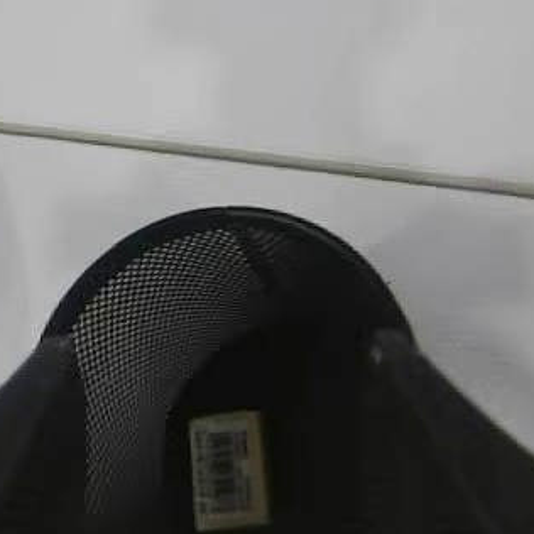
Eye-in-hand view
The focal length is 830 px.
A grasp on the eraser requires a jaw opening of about 2 cm.
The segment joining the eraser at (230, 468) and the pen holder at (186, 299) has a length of 6 cm.
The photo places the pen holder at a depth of 22 cm.
